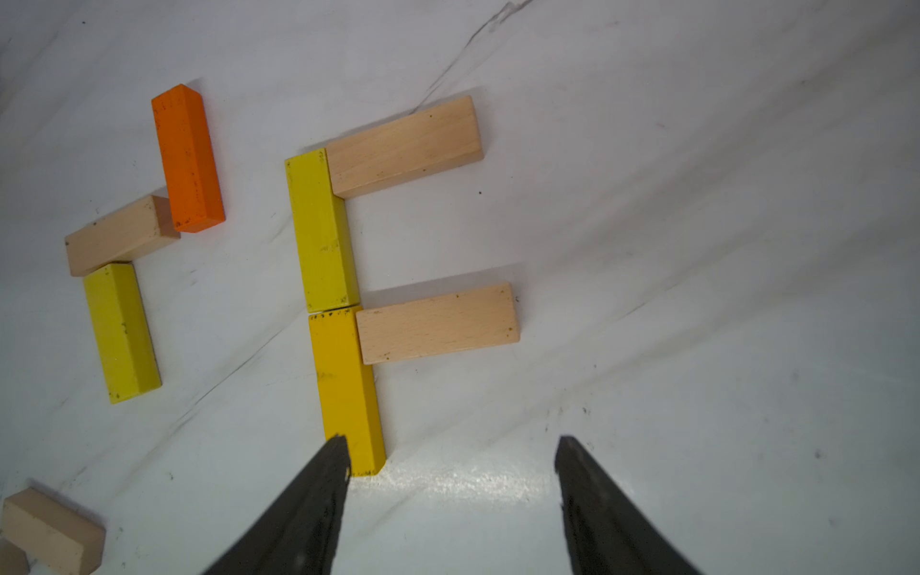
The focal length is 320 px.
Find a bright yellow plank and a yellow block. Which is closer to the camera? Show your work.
Bright yellow plank: at (321, 220), depth: about 18.7 cm
Yellow block: at (113, 294), depth: about 22.3 cm
Depths: 18.7 < 22.3
Closer: bright yellow plank
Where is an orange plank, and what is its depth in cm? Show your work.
Position in the image: (189, 168)
Opposite edges: (163, 162), (212, 153)
Size in the image = sqrt((212 - 163)^2 + (162 - 153)^2) = 50 px
Real size: about 3.2 cm
Distance = focal length * real size / size in the image = 320 * 3.2 / 50 = 20.5 cm
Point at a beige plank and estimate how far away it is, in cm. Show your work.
Position in the image: (467, 320)
Opposite edges: (359, 336), (515, 312)
Size in the image = sqrt((515 - 359)^2 + (336 - 312)^2) = 158 px
Real size: about 8.7 cm
Distance = focal length * real size / size in the image = 320 * 8.7 / 158 = 17.6 cm
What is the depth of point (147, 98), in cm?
23.8
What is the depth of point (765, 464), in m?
0.15
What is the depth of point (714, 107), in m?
0.16
